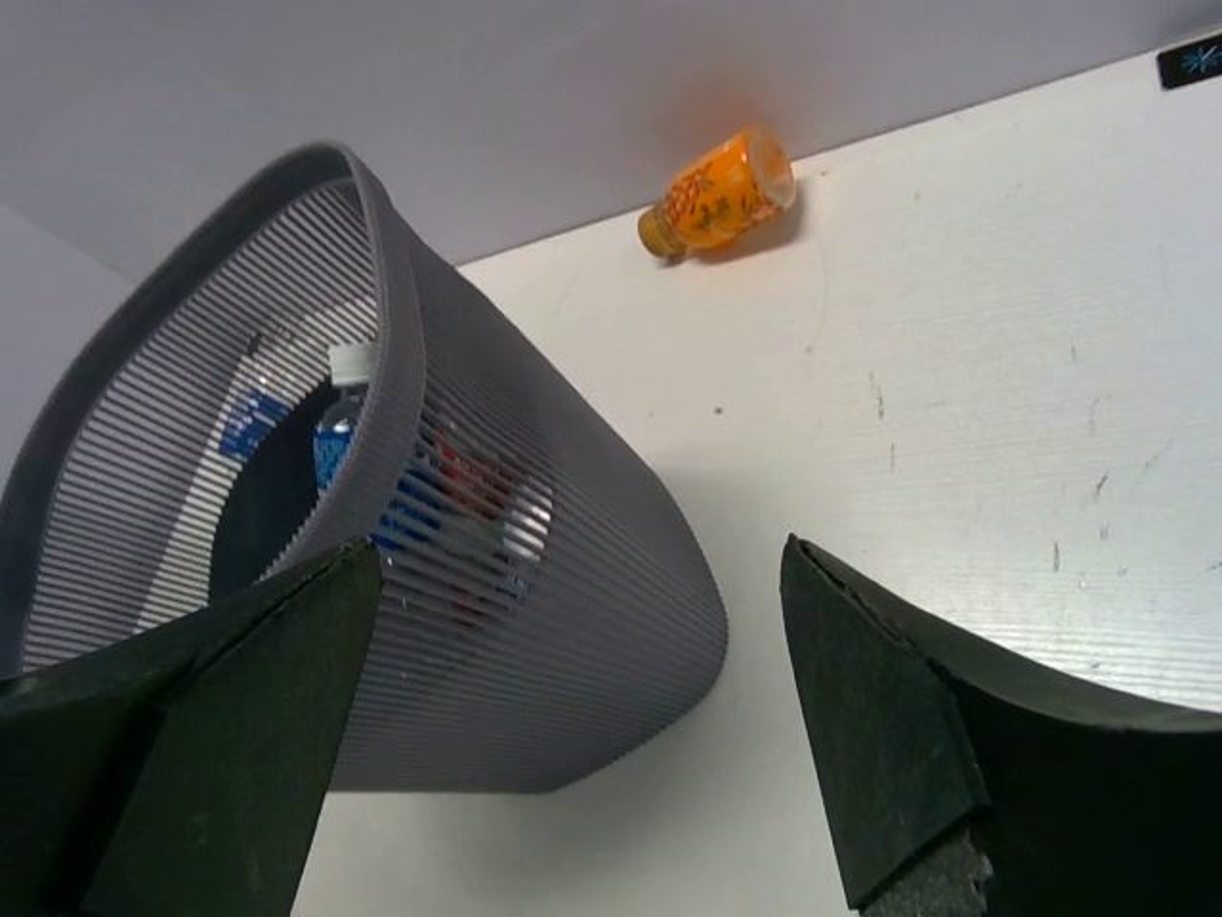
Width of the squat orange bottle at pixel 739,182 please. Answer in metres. 0.061 m
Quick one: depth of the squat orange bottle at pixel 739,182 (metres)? 0.516 m
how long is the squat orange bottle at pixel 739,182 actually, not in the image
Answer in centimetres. 12.5 cm
